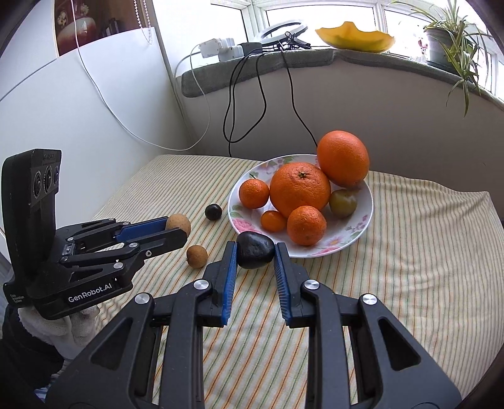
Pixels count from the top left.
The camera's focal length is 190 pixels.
<question>Tell me the width of the near-black fruit near column 256, row 247 in the real world. Answer in inches.</question>
<answer>I'd put it at 0.9 inches.</answer>
<question>Which of the flowered plate near column 342, row 233 and the near-black fruit near column 256, row 247 is at the greater distance from the camera?</question>
<answer>The flowered plate.</answer>
<question>How far away from the viewer does the yellow-green fruit near column 342, row 200 sit, in inches?</question>
<answer>Close to 7.8 inches.</answer>
